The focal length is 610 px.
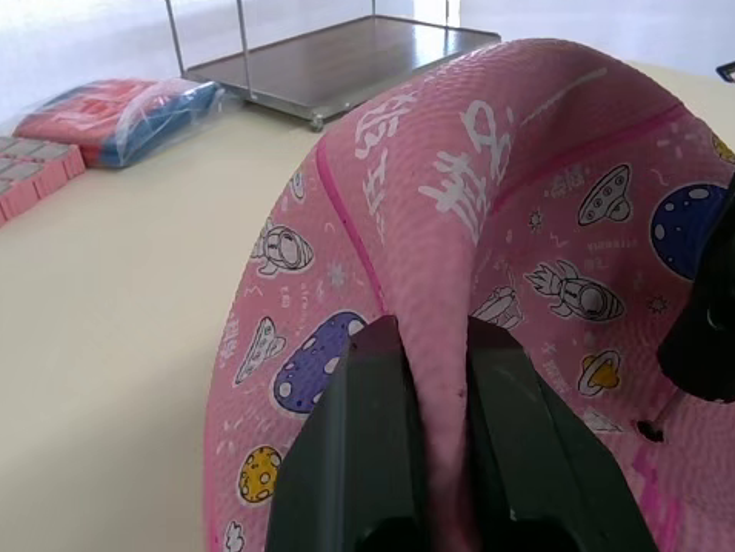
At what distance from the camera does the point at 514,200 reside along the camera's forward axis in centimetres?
13.5

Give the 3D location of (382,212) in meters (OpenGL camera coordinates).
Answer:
(0.002, 0.009, -0.088)

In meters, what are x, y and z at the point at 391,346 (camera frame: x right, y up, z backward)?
(0.003, -0.008, -0.075)

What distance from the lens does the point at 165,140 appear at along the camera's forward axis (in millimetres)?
478

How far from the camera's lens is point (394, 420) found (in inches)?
2.53

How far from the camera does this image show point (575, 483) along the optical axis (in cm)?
6.2

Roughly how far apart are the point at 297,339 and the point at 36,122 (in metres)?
0.43

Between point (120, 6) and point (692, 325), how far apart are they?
1.948 feet

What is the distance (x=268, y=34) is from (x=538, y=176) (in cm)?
61.4

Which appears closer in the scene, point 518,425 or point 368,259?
point 518,425

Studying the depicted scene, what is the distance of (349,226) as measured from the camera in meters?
0.12

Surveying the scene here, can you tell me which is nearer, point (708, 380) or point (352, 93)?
point (708, 380)

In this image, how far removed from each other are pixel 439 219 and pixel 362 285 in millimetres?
38

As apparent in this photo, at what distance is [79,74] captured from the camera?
1.830 ft

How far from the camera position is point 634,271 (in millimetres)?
143

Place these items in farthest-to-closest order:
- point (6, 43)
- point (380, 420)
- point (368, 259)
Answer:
point (6, 43) > point (368, 259) > point (380, 420)

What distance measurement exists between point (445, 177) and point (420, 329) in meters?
0.02

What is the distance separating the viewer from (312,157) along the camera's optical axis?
12.6 centimetres

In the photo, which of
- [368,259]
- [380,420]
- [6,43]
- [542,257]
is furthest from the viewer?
[6,43]

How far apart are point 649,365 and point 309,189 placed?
0.09 m

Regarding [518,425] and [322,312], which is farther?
[322,312]

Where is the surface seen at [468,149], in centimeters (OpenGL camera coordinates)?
(1.5, 1.9, -9.2)

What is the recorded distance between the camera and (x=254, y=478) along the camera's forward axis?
0.357ft
